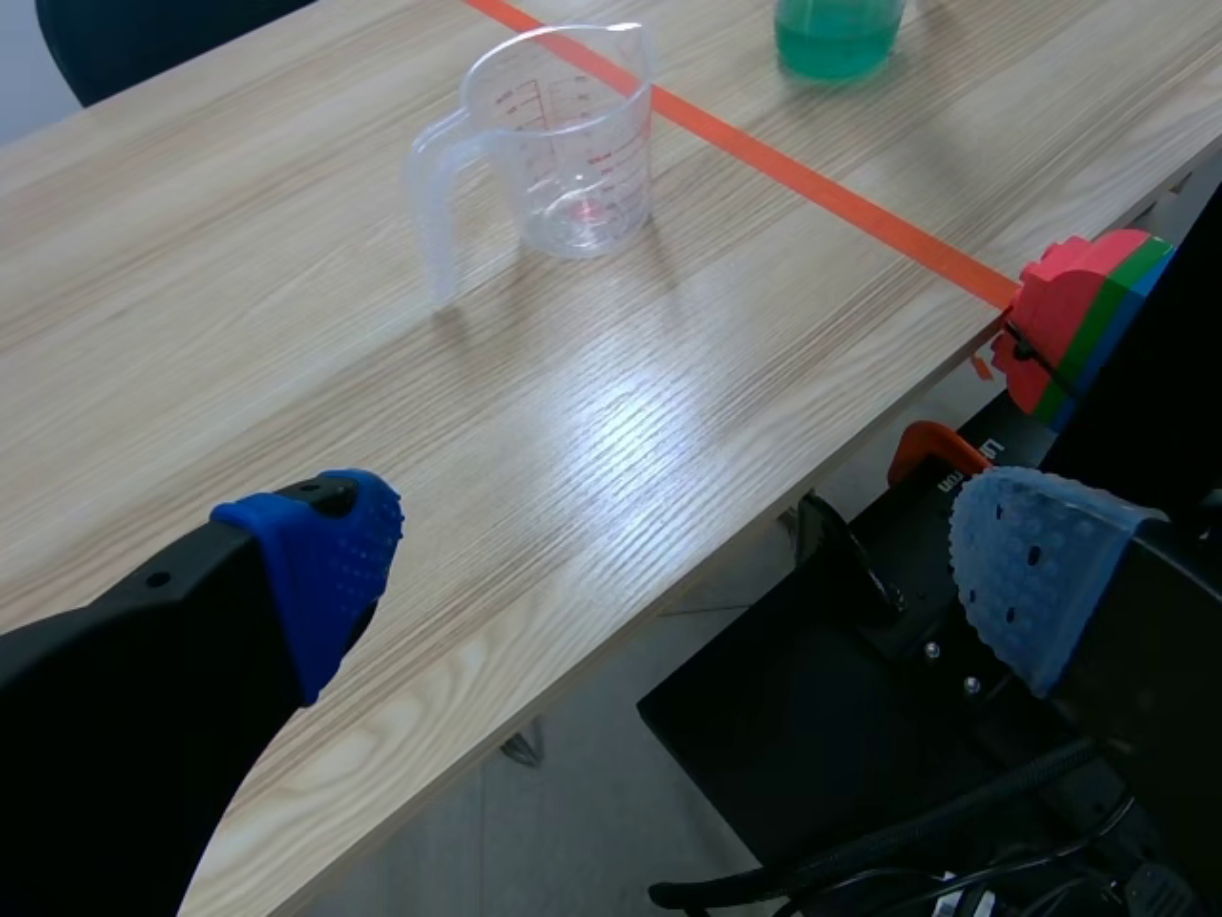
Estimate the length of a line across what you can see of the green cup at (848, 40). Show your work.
True span ≈ 7.1 cm
Edge pixels: (776, 40), (894, 40)
Apparent span = 894 - 776 = 118 px
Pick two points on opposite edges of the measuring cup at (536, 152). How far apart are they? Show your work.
True span ≈ 10.8 cm
Edge pixels: (504, 42), (567, 257)
Apparent span = sqrt((567 - 504)^2 + (257 - 42)^2) = 224 px
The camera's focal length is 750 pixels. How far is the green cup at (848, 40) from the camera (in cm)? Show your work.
Distance from the camera = focal length * true span / apparent span = 750 * 7.1 / 118 = 45.1 cm
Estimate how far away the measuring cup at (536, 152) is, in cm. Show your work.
Distance from the camera = focal length * true span / apparent span = 750 * 10.8 / 224 = 36.2 cm
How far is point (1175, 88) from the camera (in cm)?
42.3
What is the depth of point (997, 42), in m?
0.47
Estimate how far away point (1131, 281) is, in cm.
27.8
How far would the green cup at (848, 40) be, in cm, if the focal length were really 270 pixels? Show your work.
Distance from the camera = focal length * true span / apparent span = 270 * 7.1 / 118 = 16.2 cm
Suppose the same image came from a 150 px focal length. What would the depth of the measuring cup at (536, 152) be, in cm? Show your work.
Distance from the camera = focal length * true span / apparent span = 150 * 10.8 / 224 = 7.2 cm
